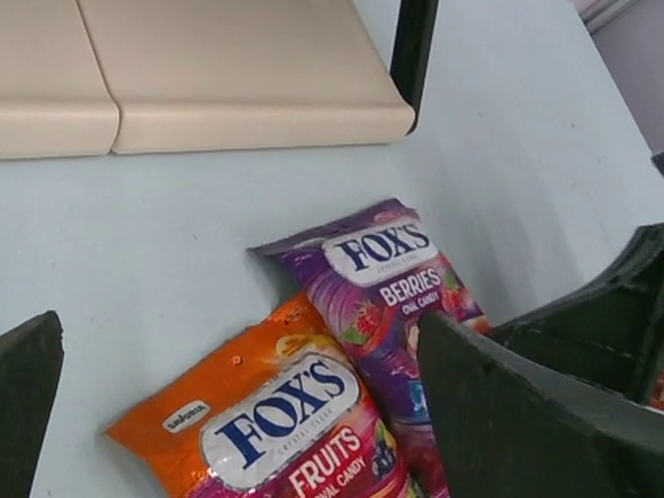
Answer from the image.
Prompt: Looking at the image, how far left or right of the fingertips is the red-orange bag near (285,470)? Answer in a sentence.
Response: The off-center distance of the red-orange bag near (285,470) from the gripper centerline is 0.8 inches to the right.

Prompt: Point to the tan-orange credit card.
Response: The camera can't see the tan-orange credit card from here.

